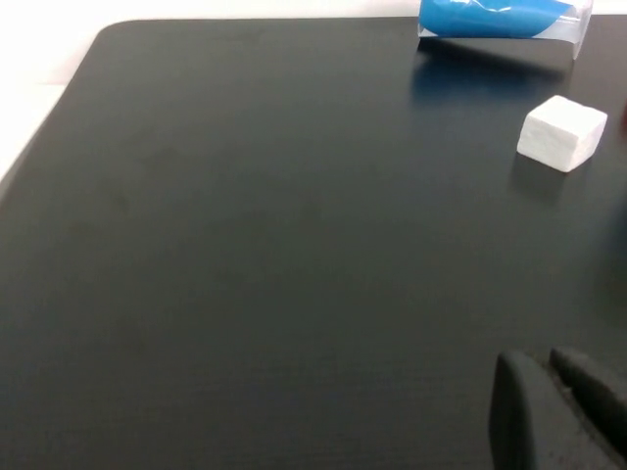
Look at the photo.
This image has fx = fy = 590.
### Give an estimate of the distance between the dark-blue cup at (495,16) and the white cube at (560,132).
~18.2 cm

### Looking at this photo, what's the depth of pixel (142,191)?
~34.6 cm

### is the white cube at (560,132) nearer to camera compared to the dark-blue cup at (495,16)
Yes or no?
Yes

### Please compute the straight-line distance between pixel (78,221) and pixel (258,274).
~10.8 cm

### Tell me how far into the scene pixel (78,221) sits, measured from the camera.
~32.3 cm

